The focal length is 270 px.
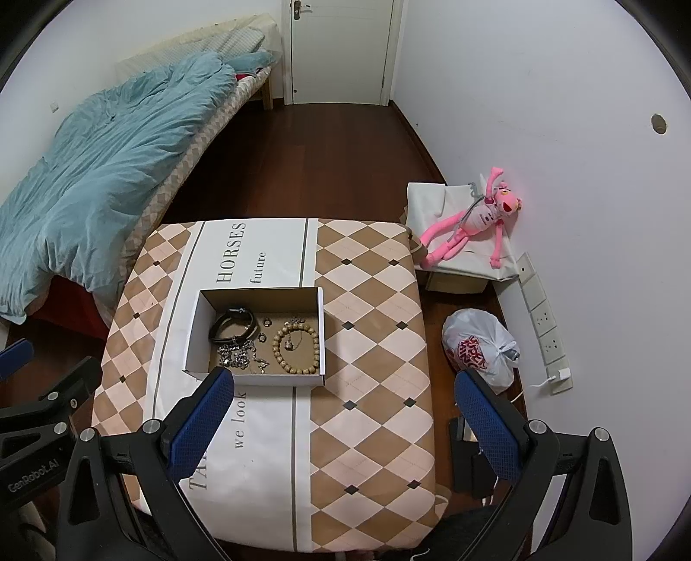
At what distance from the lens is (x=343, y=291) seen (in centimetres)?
43.3

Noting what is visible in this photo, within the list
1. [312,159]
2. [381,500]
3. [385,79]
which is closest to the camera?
[381,500]

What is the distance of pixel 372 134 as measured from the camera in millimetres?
1646

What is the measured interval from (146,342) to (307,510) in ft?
1.197

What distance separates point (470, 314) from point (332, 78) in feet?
7.222

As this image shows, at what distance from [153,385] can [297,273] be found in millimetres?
312

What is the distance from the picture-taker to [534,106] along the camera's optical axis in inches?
19.55

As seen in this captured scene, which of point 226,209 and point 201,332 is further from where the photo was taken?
point 226,209

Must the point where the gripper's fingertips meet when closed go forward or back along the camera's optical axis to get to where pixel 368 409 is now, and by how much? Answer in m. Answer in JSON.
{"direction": "forward", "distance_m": 0.209}

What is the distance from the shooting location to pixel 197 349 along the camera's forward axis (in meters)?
0.319

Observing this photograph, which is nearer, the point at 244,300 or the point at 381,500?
the point at 381,500

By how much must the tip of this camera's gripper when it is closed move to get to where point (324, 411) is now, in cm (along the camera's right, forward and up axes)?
(-2.6, 20.5, -12.3)

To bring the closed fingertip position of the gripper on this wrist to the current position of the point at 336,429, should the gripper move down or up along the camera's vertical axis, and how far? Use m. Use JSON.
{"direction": "down", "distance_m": 0.144}

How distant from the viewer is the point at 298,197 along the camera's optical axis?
121.6 cm

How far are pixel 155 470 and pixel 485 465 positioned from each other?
2.962ft

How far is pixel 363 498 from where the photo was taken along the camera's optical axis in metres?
0.272

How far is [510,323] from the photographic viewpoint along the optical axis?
79.1 cm

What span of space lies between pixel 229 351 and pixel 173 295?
165 mm

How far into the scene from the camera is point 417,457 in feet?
0.992

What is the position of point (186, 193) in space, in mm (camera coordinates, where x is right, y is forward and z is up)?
(-880, 1225, 560)

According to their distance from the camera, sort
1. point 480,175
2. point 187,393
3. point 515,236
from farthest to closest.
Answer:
point 480,175
point 515,236
point 187,393

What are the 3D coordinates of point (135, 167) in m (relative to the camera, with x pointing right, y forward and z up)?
(-0.522, 0.457, 0.315)

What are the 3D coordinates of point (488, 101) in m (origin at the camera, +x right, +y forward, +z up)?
(0.562, 0.715, 0.746)

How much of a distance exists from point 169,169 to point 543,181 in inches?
43.12

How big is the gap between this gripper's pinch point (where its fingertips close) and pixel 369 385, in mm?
247

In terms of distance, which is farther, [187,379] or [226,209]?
[226,209]

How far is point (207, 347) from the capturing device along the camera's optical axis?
0.352 meters
